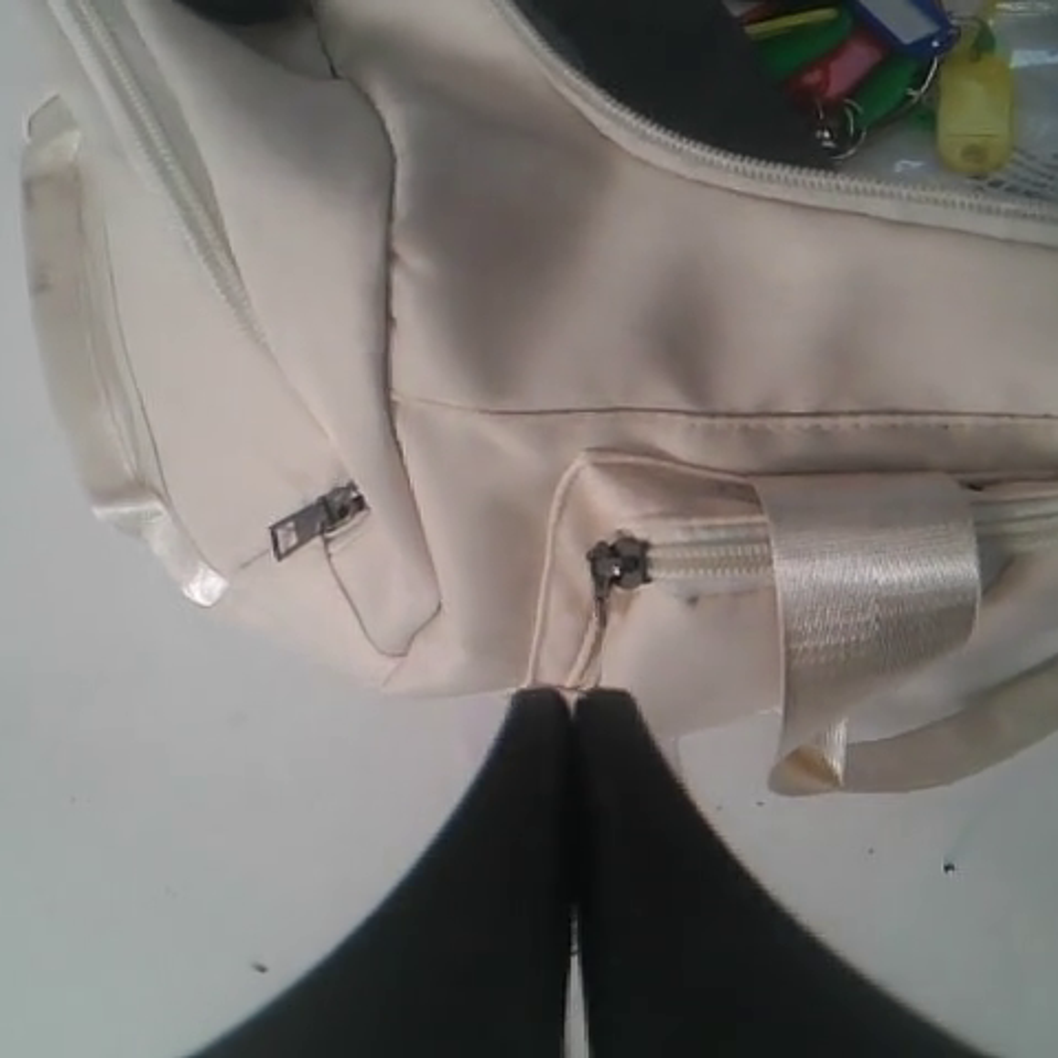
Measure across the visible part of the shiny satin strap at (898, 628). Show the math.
True size ≈ 3.7 cm
Opposite edges: (784, 635), (973, 625)
Apparent size = sqrt((973 - 784)^2 + (635 - 625)^2) = 189 px
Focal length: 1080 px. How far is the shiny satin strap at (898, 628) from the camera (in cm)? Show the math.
Distance = focal length * true size / apparent size = 1080 * 3.7 / 189 = 21.1 cm
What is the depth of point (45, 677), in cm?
36.3
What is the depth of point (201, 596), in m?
0.369
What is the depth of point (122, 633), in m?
0.368
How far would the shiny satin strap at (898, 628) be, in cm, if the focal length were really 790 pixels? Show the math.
Distance = focal length * true size / apparent size = 790 * 3.7 / 189 = 15.5 cm
